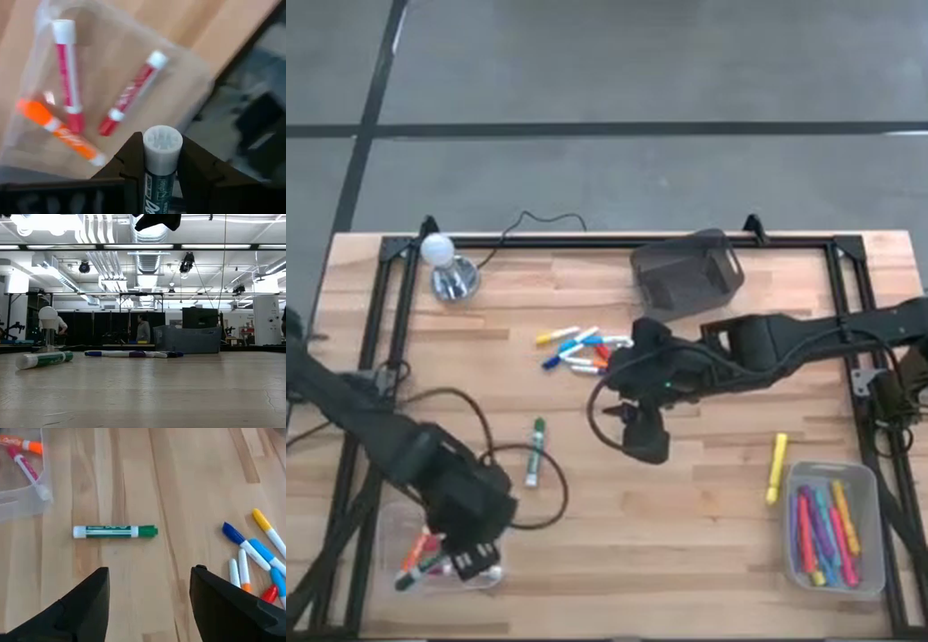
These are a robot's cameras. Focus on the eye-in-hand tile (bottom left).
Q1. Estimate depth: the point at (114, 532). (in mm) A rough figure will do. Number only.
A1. 364

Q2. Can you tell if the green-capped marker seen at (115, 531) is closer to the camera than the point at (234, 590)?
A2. No

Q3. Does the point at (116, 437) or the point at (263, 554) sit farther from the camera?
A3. point at (116, 437)

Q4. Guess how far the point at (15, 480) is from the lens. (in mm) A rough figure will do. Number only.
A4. 410

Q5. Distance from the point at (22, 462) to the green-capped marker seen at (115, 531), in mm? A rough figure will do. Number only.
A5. 199

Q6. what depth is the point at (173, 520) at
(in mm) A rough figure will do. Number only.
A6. 392

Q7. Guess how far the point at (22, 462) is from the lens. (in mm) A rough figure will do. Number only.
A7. 408

